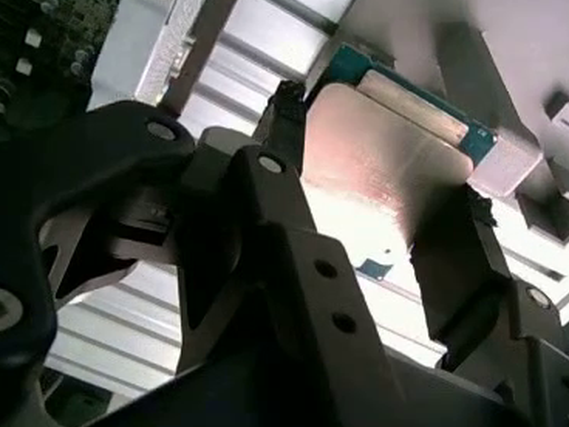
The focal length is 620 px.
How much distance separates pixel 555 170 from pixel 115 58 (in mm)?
301

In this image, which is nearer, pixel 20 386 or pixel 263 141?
pixel 20 386

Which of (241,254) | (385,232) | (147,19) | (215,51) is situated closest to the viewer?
(241,254)

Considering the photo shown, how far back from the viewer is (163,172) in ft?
0.336

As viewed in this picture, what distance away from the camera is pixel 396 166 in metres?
0.145

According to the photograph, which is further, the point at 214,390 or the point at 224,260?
the point at 224,260

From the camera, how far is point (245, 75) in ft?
1.323

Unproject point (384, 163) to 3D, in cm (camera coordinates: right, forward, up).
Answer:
(2.4, 14.5, 1.2)

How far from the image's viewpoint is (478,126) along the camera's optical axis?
0.141 metres

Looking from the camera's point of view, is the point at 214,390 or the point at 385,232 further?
the point at 385,232

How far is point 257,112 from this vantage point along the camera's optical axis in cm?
41.9

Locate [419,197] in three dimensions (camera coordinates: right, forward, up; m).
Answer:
(0.033, 0.149, 0.004)

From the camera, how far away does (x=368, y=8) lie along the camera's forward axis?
36.4 centimetres

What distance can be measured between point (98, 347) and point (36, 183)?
52.2 centimetres

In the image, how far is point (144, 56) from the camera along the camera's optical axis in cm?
21.9

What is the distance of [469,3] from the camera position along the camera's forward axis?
1.166ft

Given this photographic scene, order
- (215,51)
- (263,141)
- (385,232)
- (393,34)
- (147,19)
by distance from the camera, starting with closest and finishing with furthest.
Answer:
1. (263,141)
2. (385,232)
3. (147,19)
4. (393,34)
5. (215,51)

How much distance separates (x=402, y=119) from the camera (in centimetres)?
13.9

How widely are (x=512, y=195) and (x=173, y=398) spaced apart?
1.327ft

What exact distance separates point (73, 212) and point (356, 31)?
31.6 cm

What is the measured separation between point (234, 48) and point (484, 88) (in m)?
0.169

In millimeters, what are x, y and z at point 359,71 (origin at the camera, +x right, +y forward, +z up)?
(17, 136, 31)

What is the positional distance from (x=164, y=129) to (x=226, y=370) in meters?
0.050
